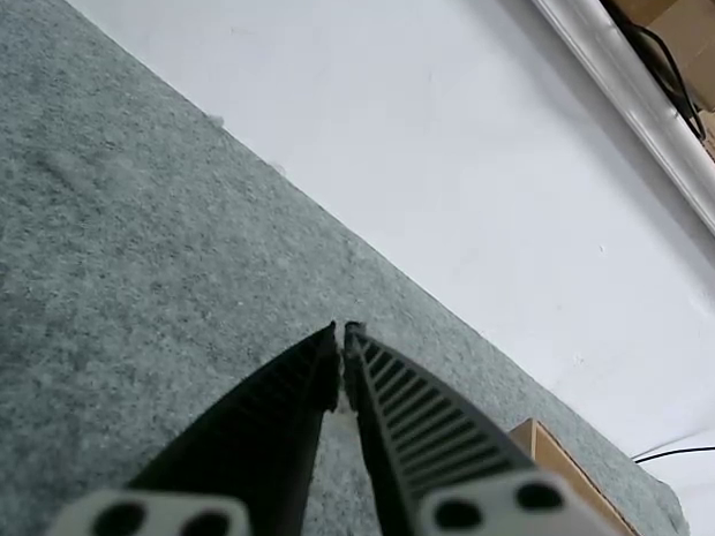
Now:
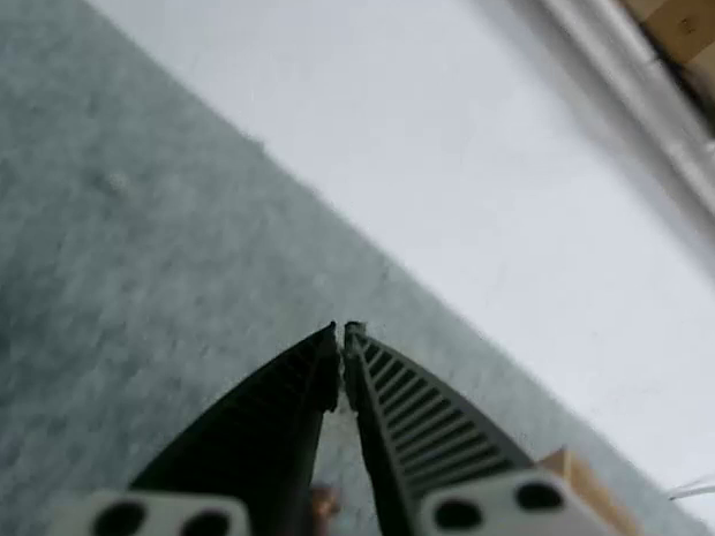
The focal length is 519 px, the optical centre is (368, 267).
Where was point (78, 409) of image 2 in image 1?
[25, 403]
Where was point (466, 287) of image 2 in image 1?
[434, 264]
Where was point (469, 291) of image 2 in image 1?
[437, 267]
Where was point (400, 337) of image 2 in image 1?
[368, 315]
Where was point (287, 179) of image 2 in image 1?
[248, 157]
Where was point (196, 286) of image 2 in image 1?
[151, 270]
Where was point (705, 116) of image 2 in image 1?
[665, 87]
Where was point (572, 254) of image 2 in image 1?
[537, 227]
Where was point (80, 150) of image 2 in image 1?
[20, 130]
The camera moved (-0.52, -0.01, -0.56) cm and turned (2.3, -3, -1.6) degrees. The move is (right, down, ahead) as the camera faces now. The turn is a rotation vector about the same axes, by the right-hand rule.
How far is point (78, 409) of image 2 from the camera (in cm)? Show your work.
Same point in image 1: (25, 403)
Lens distortion: small
Without the rotation = (25, 403) rotated by (-2.3, 3, 1.6) degrees = (56, 412)
Disparity in x = 56 - 78 = -22 px
Pixels from centre = 56 - 368 = -312 px
Depth = (focal length · move right - pixels from centre · move ahead) / disparity = (519 · (-0.52) - (-312) · (-0.56)) / (-22) = (-269.88 - 174.72) / (-22) = -444.6 / (-22) = 20.2 cm
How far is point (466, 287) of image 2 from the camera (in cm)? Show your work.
Same point in image 1: (434, 264)
Lens distortion: small
Without the rotation = (434, 264) rotated by (-2.3, 3, 1.6) degrees = (462, 287)
Disparity in x = 462 - 466 = -4 px, too small to triangulate
Depth by eye ≈ 50.2 cm
